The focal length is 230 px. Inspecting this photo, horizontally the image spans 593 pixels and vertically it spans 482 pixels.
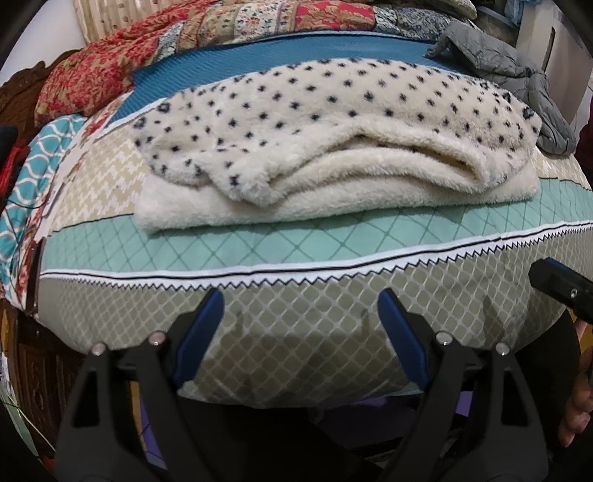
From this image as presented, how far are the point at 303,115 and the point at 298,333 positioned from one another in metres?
0.175

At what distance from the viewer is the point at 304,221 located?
0.632ft

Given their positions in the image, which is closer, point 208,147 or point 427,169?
point 427,169

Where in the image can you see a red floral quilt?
[193, 41]

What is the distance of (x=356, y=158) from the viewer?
157mm

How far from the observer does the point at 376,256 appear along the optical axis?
0.169 meters

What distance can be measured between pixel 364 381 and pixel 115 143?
530 millimetres

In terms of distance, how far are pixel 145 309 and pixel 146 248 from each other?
6.4cm

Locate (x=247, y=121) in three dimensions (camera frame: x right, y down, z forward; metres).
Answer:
(-0.050, -0.107, 0.194)

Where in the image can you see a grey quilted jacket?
[519,74]

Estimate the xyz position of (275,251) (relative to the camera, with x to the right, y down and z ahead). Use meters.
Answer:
(-0.020, 0.013, 0.182)

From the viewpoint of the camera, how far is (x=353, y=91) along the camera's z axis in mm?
170

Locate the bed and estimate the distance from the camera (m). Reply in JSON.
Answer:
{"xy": [297, 252], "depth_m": 0.180}

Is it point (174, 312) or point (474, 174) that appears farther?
point (174, 312)

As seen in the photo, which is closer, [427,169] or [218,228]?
[427,169]

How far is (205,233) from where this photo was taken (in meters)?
0.196

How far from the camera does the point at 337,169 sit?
159 mm

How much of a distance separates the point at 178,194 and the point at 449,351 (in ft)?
0.697

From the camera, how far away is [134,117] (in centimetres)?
37.0

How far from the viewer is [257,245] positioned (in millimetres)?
186
